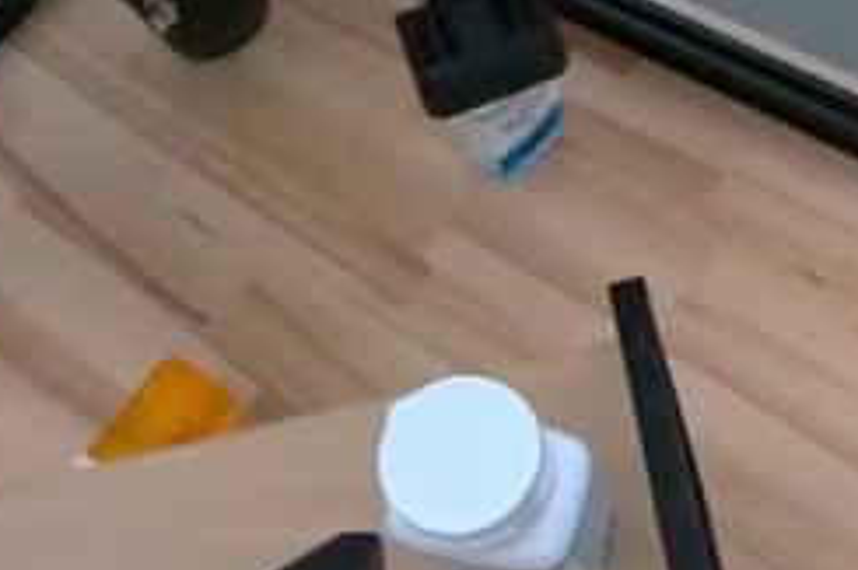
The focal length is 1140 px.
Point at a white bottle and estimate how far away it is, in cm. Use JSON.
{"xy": [520, 134], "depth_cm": 55.2}
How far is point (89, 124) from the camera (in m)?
0.647
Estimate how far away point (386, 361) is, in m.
0.545
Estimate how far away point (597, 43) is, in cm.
59.9
